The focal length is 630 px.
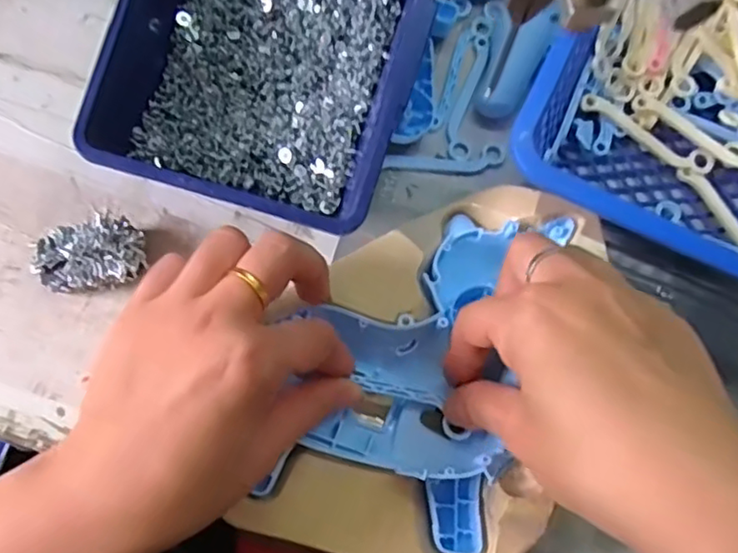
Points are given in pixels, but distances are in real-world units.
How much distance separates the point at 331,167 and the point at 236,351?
0.14 m

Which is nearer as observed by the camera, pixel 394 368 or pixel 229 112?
pixel 394 368

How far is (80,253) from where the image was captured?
30.8cm

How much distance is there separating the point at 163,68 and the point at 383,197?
13.8 centimetres

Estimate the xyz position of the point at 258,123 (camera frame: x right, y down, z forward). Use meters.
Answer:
(-0.060, -0.082, 0.336)

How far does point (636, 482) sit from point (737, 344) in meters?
0.20

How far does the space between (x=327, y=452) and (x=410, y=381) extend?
54mm

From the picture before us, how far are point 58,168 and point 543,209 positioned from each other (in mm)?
258

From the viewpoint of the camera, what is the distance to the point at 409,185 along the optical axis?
0.36m

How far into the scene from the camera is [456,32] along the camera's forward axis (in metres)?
0.38

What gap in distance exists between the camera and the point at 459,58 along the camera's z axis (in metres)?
0.38

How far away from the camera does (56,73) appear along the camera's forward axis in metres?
0.35

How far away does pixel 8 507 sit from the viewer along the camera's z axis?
0.21 metres

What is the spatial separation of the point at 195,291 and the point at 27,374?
0.14 meters

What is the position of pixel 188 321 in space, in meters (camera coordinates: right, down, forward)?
(-0.067, 0.017, 0.227)

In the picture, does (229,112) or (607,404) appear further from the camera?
(229,112)

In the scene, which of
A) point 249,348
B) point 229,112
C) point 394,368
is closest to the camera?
point 249,348

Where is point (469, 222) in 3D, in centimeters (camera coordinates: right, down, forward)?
(5.0, -2.7, 32.5)

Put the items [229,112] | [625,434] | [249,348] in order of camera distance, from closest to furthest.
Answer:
1. [625,434]
2. [249,348]
3. [229,112]

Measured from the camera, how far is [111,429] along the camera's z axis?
0.22 meters

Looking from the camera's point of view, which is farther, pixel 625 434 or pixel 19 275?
pixel 19 275

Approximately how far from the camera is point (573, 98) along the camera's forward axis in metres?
0.36

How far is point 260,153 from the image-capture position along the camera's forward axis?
0.34 metres
